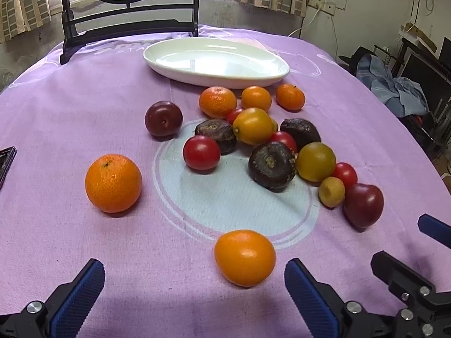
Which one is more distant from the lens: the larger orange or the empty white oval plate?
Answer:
The empty white oval plate.
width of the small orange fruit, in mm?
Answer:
Approximately 37mm.
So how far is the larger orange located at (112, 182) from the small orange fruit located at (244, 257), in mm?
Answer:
roughly 101mm
